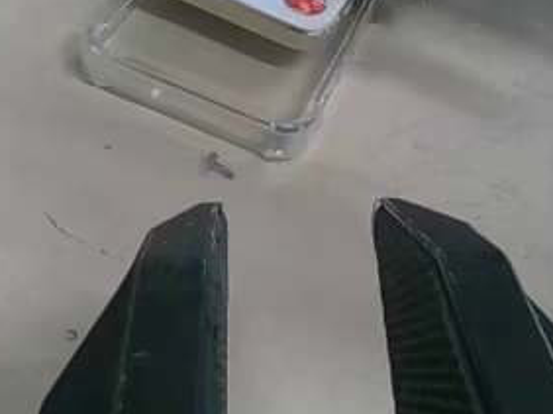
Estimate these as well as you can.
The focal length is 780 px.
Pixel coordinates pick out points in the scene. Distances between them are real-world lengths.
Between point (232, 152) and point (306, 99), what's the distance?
2.5 cm.

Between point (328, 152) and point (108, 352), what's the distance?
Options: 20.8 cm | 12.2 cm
12.2 cm

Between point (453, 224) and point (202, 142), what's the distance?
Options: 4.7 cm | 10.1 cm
10.1 cm

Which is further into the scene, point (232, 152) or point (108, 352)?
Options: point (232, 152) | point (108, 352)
point (232, 152)

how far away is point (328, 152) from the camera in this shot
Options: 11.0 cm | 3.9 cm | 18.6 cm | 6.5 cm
18.6 cm

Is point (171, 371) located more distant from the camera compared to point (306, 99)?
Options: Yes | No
No

